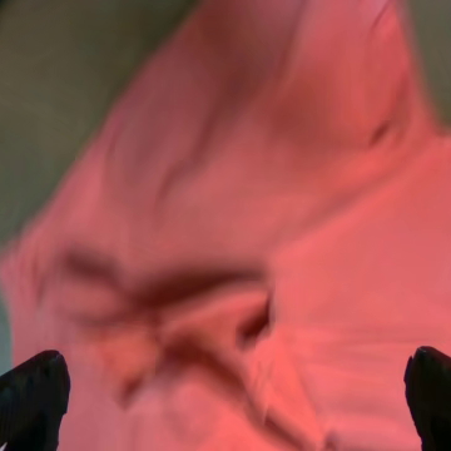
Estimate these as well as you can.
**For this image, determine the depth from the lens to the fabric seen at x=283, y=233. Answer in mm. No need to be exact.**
291 mm

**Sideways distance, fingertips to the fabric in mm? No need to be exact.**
Right 33 mm

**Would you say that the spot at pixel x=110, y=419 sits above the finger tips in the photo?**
No

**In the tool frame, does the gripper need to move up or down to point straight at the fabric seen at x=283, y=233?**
Down

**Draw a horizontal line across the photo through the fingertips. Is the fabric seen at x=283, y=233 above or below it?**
Above

